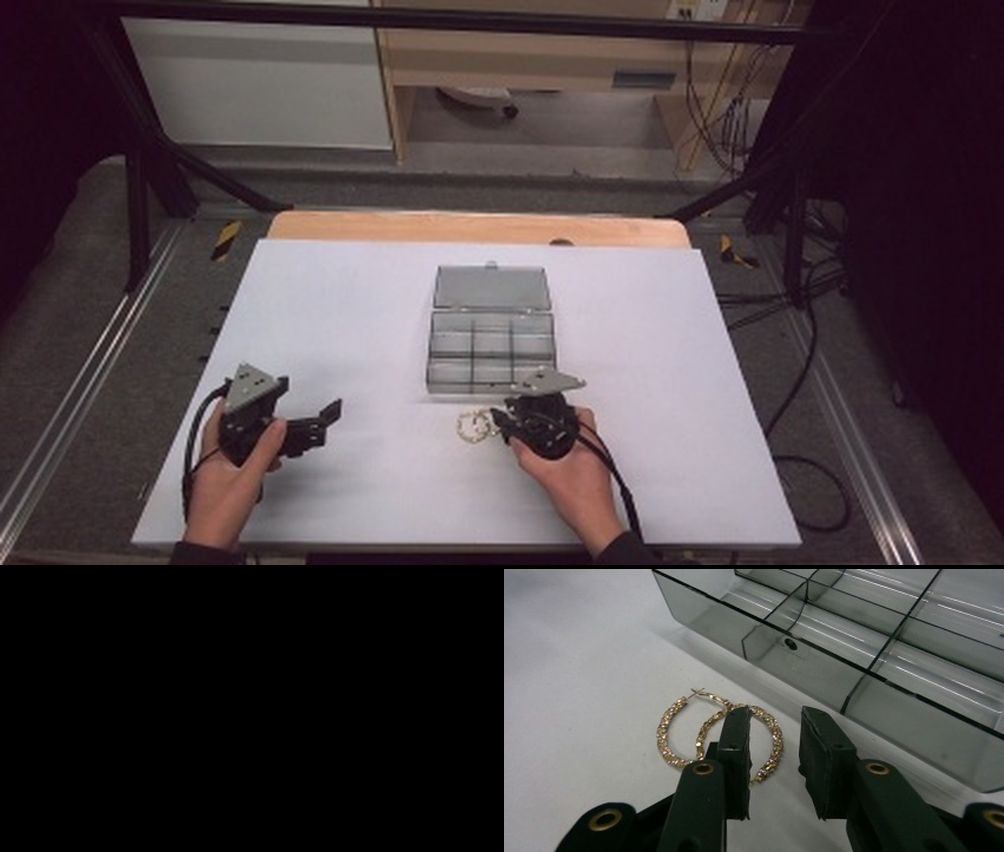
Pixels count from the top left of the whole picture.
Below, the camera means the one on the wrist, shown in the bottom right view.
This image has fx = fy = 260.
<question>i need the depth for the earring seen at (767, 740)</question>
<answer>Approximately 12.8 centimetres.</answer>
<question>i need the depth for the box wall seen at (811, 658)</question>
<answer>Approximately 10.3 centimetres.</answer>
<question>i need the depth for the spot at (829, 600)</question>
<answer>Approximately 15.3 centimetres.</answer>
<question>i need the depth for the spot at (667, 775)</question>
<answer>Approximately 12.3 centimetres.</answer>
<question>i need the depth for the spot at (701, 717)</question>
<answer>Approximately 13.8 centimetres.</answer>
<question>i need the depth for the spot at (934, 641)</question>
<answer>Approximately 13.2 centimetres.</answer>
